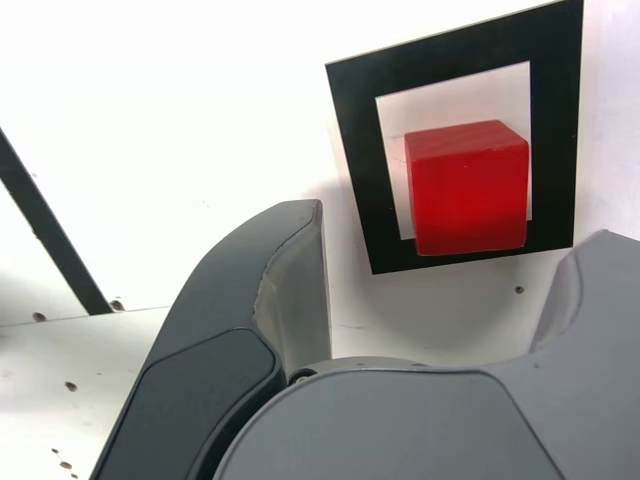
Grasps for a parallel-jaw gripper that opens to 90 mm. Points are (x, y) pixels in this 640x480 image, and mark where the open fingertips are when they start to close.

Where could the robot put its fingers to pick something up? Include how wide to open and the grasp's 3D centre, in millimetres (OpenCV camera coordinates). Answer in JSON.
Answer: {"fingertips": [[383, 188], [533, 169]], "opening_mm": 63, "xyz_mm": [60, -26, 169]}

